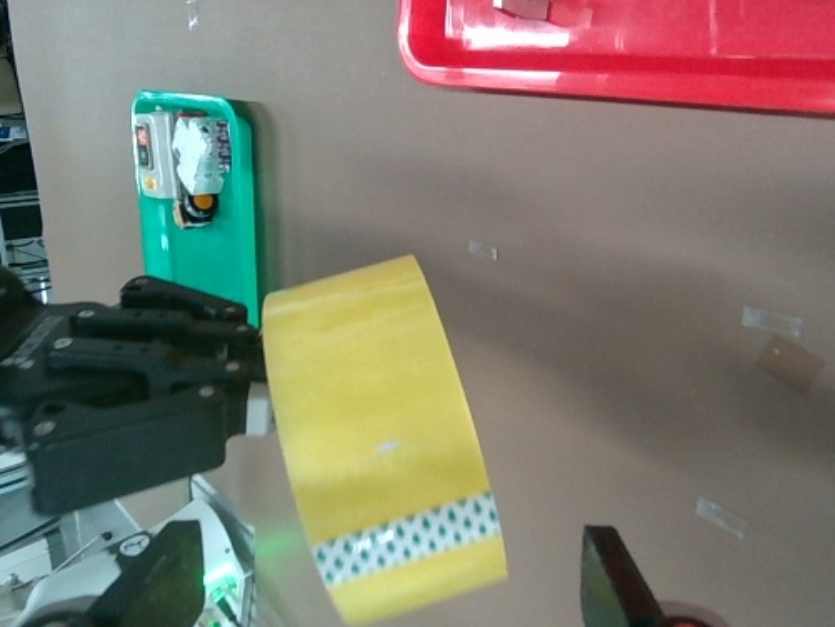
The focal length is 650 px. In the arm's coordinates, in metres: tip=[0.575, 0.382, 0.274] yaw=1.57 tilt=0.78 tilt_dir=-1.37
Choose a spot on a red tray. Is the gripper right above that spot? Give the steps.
Red tray: pixel (684, 22)
Spot straight below the gripper: (766, 316)
Gap right in the image ≈ -0.059 m
Gap up in the image ≈ 0.159 m
Image right, in the arm's axes = (cos(yaw), sin(yaw)) = (cos(1.57), sin(1.57)) = (0.001, 1.000)
Image up, in the arm's axes = (-sin(yaw), cos(yaw)) = (-1.000, 0.001)
Move = gap right · image right + gap up · image up = -0.059 · (0.001, 1.000) + 0.159 · (-1.000, 0.001) = (-0.159, -0.059) m
Target = tip + move = (0.575, 0.382) + (-0.159, -0.059) = (0.416, 0.323) m
Distance to move = √((-0.159)² + (-0.059)²) = 0.170 m
Lined up (within 0.02 m)? 0.170 ≥ 0.02, so no
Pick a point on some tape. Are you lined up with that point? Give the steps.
Tape: pixel (377, 431)
Spot straight below the gripper: (766, 316)
Gap right in the image ≈ -0.032 m
Gap up in the image ≈ 0.012 m (measured parallel to the ground, though from here the point appears below the landing spot)
Image right, in the arm's axes = (cos(yaw), sin(yaw)) = (cos(1.57), sin(1.57)) = (0.001, 1.000)
Image up, in the arm's axes = (-sin(yaw), cos(yaw)) = (-1.000, 0.001)
Move = gap right · image right + gap up · image up = -0.032 · (0.001, 1.000) + 0.012 · (-1.000, 0.001) = (-0.012, -0.032) m
Target = tip + move = (0.575, 0.382) + (-0.012, -0.032) = (0.563, 0.350) m
Distance to move = √((-0.012)² + (-0.032)²) = 0.034 m
Lined up (within 0.02 m)? 0.034 ≥ 0.02, so no
